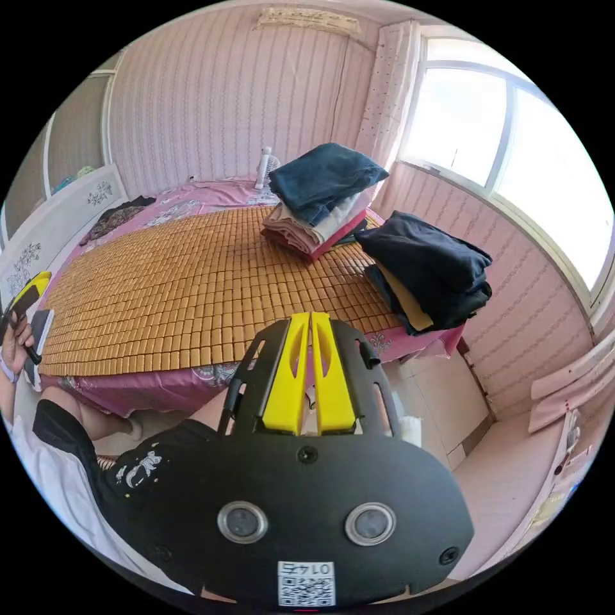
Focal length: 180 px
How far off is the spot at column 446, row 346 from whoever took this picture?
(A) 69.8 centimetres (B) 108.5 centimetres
A

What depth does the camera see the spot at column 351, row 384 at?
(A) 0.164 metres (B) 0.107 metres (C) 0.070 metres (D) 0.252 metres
C

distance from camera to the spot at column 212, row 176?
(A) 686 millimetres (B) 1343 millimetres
B

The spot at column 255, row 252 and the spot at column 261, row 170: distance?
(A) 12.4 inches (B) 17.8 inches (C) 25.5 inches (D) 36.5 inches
D

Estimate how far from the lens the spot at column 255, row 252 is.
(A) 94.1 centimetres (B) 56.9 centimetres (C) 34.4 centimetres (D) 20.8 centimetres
B

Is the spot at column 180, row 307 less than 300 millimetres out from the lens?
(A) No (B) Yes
A

